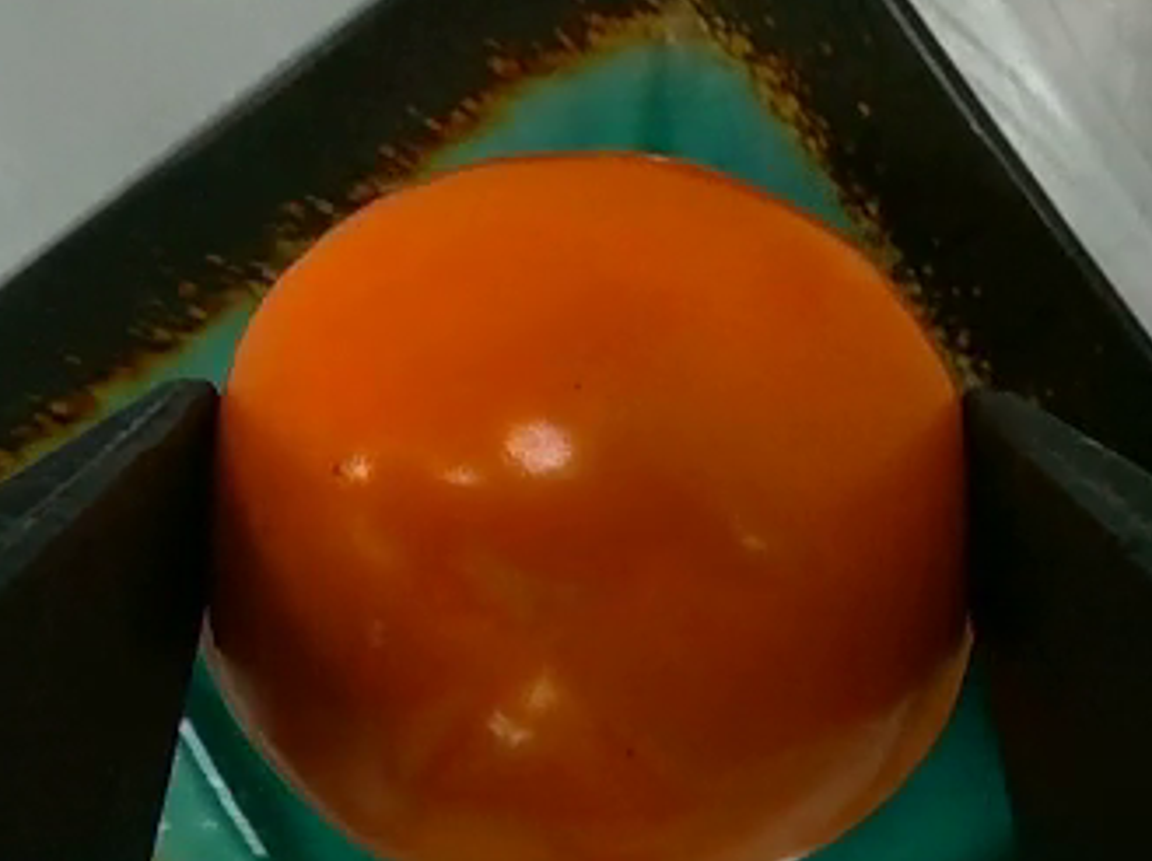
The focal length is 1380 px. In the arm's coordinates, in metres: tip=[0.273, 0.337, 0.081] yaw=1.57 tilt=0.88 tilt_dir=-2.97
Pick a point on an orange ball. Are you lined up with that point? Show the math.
Orange ball: pixel (586, 603)
Going straight down, the gripper lands at: (582, 423)
Offset right in the image ≈ 0.009 m
Offset up in the image ≈ -0.010 m
Image right, in the arm's axes = (cos(yaw), sin(yaw)) = (cos(1.57), sin(1.57)) = (0.001, 1.000)
Image up, in the arm's axes = (-sin(yaw), cos(yaw)) = (-1.000, 0.001)
Move = offset right × image right + offset up × image up = 0.009 × (0.001, 1.000) + (-0.010) × (-1.000, 0.001) = (0.010, 0.009) m
Target = tip + move = (0.273, 0.337) + (0.010, 0.009) = (0.283, 0.346) m
Distance to move = √(0.010² + 0.009²) = 0.013 m
Lined up (within 0.02 m)? 0.013 < 0.02, so yes
